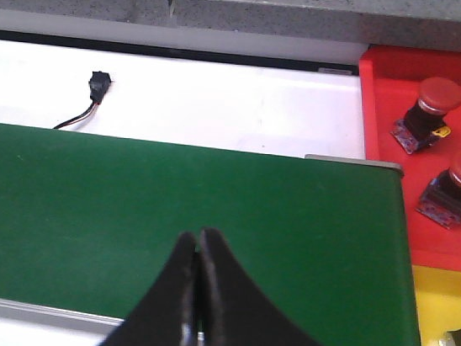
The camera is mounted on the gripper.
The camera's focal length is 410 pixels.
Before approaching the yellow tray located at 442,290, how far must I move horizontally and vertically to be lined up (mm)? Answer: 201 millimeters right, 159 millimeters down
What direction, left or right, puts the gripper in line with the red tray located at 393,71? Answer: right
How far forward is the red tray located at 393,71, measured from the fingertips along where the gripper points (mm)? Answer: 381 millimeters
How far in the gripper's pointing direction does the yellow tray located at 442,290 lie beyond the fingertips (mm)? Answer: 188 millimeters
